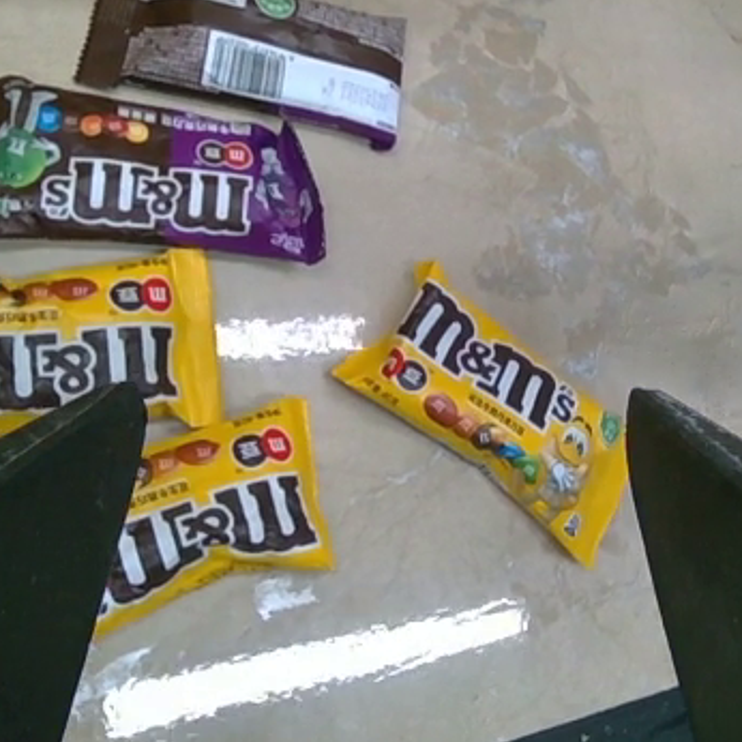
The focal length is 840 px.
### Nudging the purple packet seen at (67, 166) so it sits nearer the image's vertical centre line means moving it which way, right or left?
right

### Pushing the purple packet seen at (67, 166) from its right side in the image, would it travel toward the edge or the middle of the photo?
the edge

